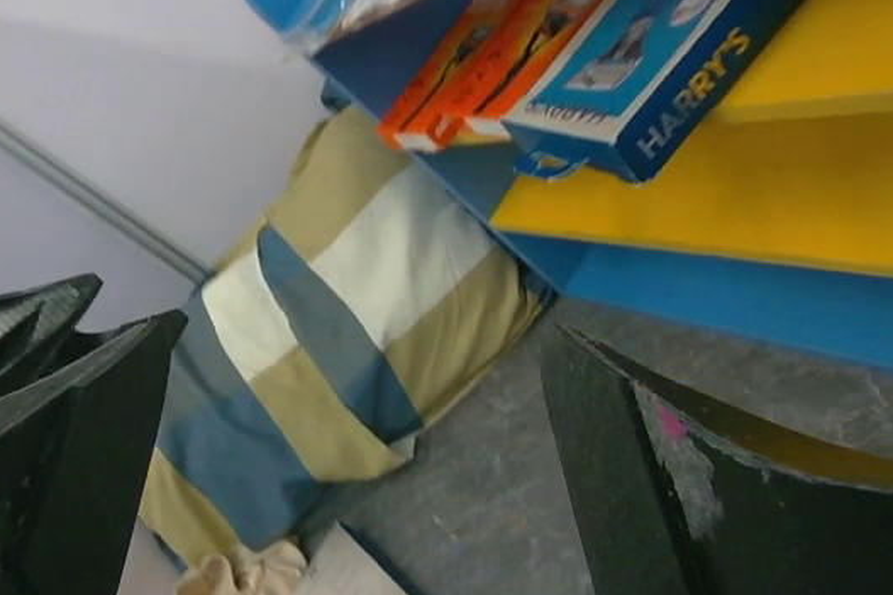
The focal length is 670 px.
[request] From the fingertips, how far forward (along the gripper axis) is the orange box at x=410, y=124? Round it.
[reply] 0.36m
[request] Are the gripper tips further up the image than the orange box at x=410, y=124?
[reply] no
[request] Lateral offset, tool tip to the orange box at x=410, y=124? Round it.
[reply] right: 0.05m
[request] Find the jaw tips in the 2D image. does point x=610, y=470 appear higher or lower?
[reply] lower
